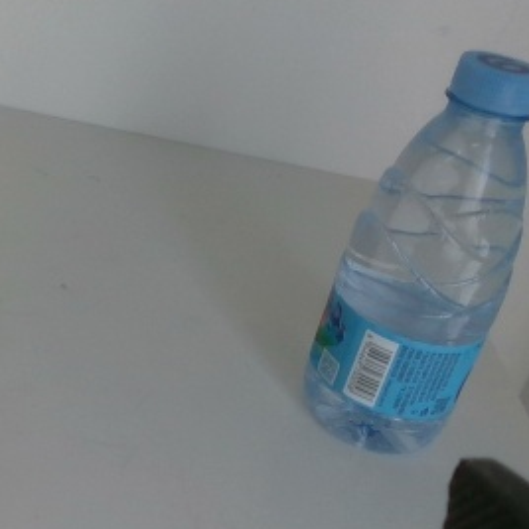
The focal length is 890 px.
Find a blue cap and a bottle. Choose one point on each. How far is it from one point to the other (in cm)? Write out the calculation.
Blue cap: pixel (498, 81), depth ≈ 31.6 cm
Bottle: pixel (437, 235), depth ≈ 34.3 cm
Gap across the image ≈ 5.4 cm
Depth gap = 34.3 - 31.6 = 2.7 cm
Total distance = sqrt(gap across the image^2 + depth gap^2) = sqrt(5.4^2 + 2.7^2) = 6.0 cm
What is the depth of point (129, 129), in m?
0.642
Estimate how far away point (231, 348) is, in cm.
44.2
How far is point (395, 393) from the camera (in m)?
0.368
